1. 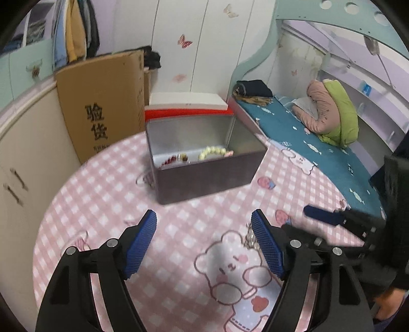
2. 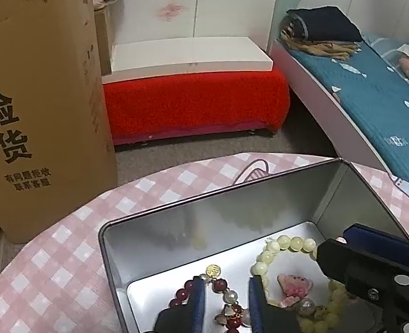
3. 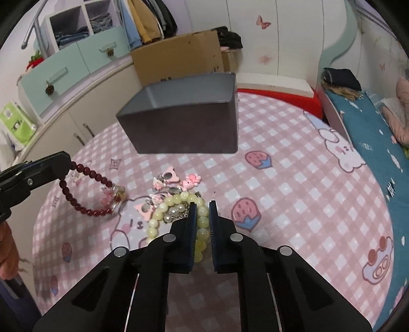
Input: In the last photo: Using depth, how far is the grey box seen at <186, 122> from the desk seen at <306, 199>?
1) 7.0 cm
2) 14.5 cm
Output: 2) 14.5 cm
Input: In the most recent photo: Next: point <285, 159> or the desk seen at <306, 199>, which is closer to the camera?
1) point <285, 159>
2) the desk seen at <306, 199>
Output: 2) the desk seen at <306, 199>
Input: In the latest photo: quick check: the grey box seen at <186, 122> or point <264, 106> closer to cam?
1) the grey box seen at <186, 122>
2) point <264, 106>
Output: 1) the grey box seen at <186, 122>
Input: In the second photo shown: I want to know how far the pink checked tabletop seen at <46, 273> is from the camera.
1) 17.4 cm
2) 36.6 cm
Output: 1) 17.4 cm
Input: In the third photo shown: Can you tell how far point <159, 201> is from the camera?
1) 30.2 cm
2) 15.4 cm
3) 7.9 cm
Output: 2) 15.4 cm
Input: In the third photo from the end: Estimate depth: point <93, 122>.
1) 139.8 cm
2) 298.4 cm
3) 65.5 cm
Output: 3) 65.5 cm
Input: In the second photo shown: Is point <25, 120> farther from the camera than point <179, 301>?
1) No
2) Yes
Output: 2) Yes
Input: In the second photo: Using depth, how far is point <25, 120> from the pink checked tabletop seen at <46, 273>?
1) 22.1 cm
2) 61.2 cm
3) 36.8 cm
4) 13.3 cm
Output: 2) 61.2 cm
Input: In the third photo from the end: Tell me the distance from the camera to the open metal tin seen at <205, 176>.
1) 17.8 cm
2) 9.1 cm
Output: 1) 17.8 cm
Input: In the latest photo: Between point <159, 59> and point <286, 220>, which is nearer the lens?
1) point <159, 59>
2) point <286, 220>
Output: 2) point <286, 220>
